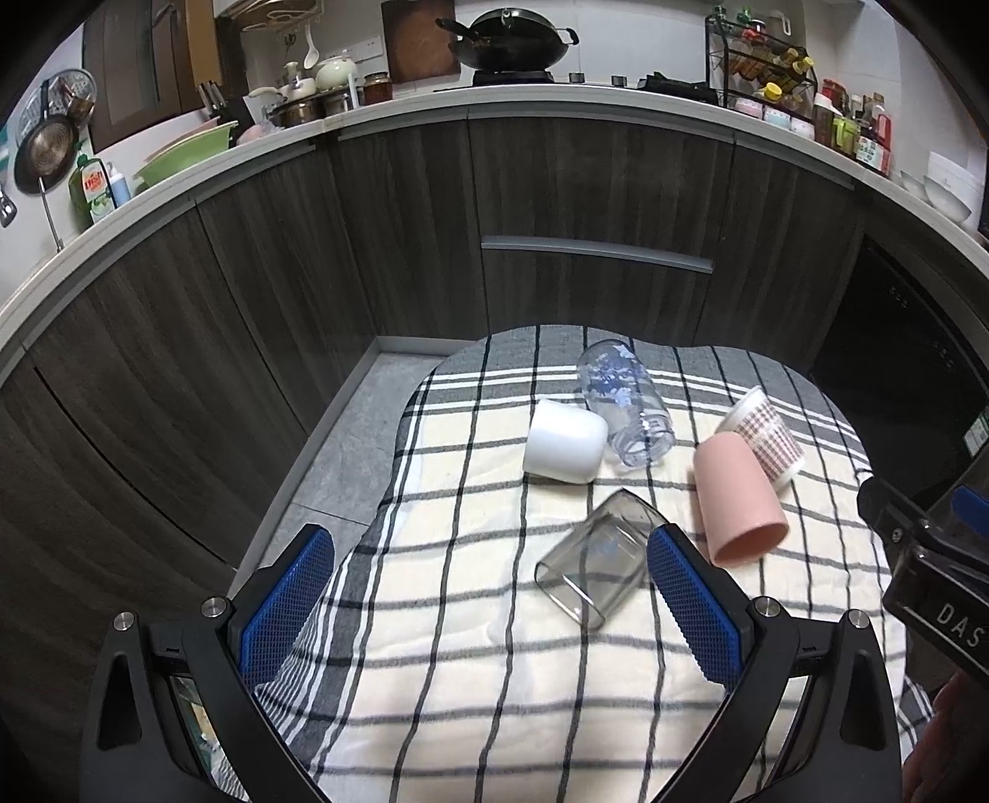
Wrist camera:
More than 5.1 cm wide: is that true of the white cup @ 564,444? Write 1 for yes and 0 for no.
1
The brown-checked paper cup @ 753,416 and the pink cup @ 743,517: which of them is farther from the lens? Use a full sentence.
Of the brown-checked paper cup @ 753,416 and the pink cup @ 743,517, the more remote from the camera is the brown-checked paper cup.
